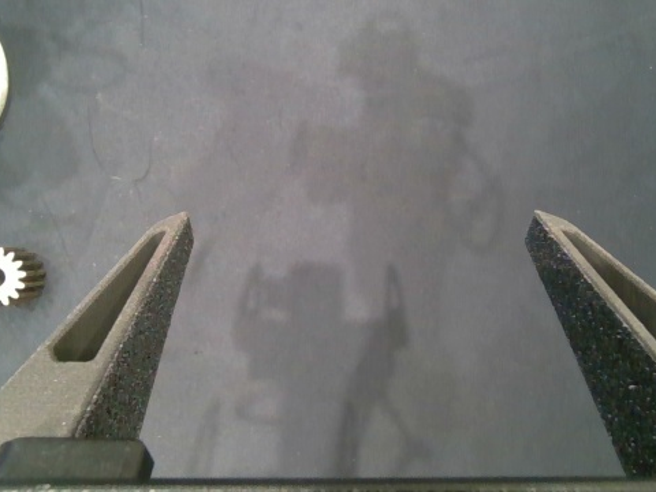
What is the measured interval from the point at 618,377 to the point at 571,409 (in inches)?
12.10

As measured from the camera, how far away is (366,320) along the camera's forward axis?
34.0 cm

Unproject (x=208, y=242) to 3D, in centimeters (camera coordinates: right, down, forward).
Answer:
(-9.1, -0.3, 33.5)

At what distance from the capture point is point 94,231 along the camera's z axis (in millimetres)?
330

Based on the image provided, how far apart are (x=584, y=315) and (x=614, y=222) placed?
0.30 meters

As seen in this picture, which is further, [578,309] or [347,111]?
[347,111]

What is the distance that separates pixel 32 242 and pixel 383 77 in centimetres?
29.5

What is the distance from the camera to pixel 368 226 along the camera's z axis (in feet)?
1.12

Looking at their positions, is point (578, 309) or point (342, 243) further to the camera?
point (342, 243)

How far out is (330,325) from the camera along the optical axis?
1.110 feet

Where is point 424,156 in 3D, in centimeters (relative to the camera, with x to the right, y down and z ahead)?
(7.4, -6.9, 34.4)

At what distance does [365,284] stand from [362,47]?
0.18 m

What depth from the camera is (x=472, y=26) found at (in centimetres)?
34.8

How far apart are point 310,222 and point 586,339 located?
9.96 inches

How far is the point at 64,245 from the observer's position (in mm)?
329

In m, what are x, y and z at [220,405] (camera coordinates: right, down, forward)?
(-0.081, 0.120, 0.333)

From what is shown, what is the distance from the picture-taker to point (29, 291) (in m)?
0.31

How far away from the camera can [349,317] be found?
0.34 meters

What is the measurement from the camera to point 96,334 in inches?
3.38

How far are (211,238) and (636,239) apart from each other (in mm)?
332
